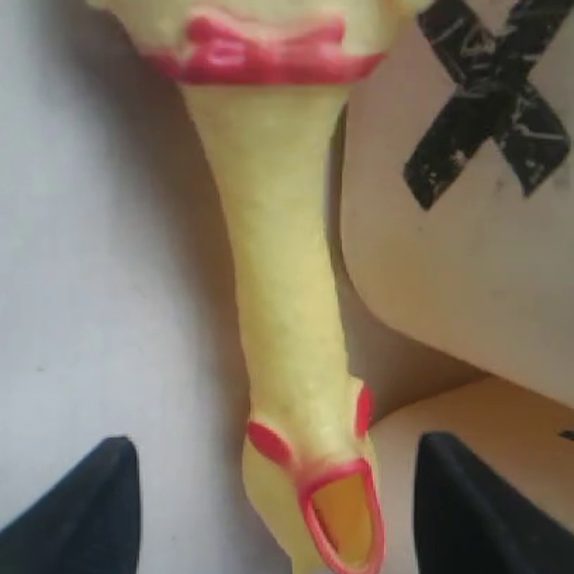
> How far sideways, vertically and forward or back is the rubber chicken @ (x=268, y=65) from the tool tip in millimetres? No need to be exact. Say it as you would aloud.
Left one millimetre; up sixty-seven millimetres; forward thirty-six millimetres
